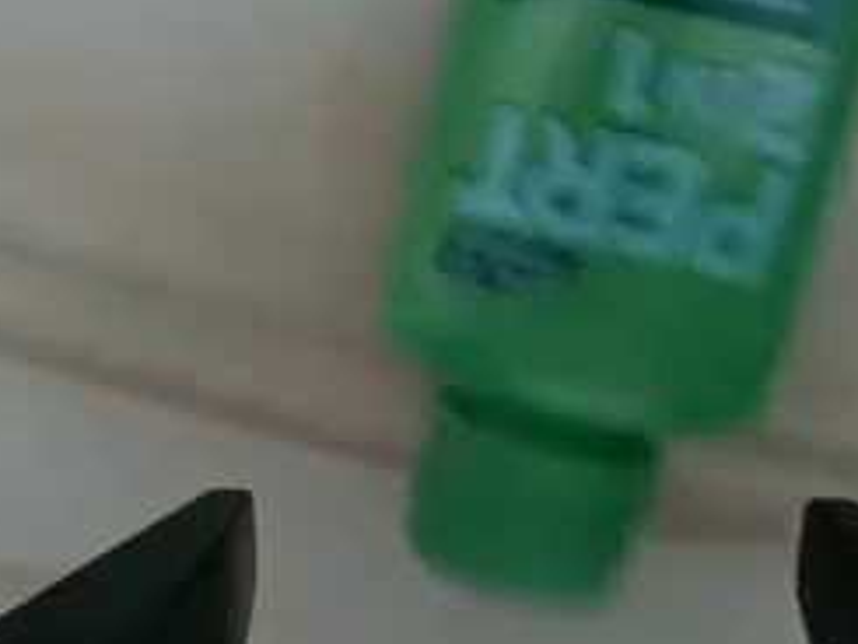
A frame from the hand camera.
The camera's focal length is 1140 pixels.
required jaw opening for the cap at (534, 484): 2.2 centimeters
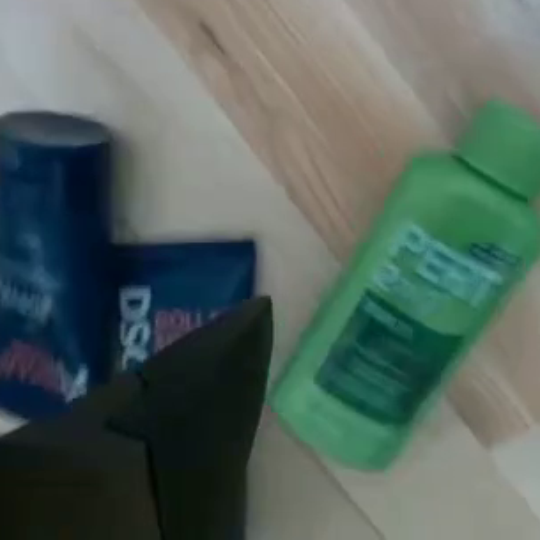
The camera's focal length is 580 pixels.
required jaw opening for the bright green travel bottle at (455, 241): 3.5 centimeters
